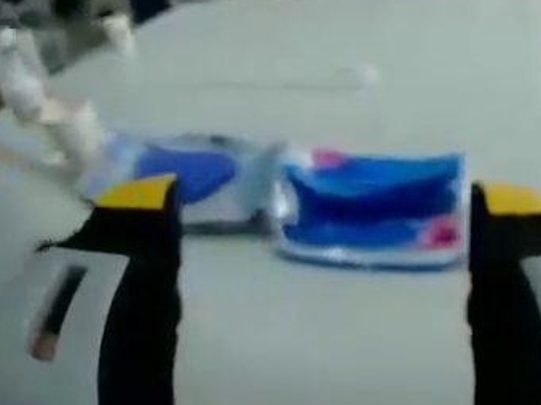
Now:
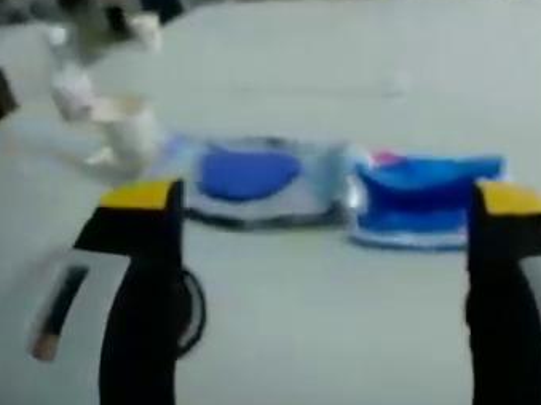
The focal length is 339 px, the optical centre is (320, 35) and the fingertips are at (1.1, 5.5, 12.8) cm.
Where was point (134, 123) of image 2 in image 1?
[77, 124]
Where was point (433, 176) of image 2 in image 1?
[382, 179]
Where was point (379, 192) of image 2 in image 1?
[310, 199]
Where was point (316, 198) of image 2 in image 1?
[243, 204]
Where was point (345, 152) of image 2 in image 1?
[283, 152]
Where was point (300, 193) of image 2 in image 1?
[230, 198]
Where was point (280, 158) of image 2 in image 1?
[219, 158]
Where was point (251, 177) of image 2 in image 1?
[189, 179]
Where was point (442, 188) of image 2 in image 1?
[391, 194]
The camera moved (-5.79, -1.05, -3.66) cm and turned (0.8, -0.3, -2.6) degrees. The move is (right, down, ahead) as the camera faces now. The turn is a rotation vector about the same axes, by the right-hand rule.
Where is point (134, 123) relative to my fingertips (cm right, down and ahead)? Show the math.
In image 1: (77, 124)
Lens distortion: too large to triangulate
Depth by eye ≈ 30.2 cm
Right of the camera ≈ -19.1 cm
Down from the camera ≈ 9.1 cm
Offset = (right, down, depth) − fingertips = (-19.1, 9.1, 30.2) − (1.1, 5.5, 12.8) = (-20.2, 3.6, 17.4) cm
Between the fingers? no
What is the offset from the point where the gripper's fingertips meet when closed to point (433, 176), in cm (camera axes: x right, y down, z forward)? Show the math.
In image 1: (382, 179)
Lens distortion: too large to triangulate
Depth by eye ≈ 25.9 cm
Right of the camera ≈ 9.5 cm
Down from the camera ≈ 12.0 cm
Offset = (right, down, depth) − fingertips = (9.5, 12.0, 25.9) − (1.1, 5.5, 12.8) = (8.4, 6.5, 13.1) cm
Between the fingers? no
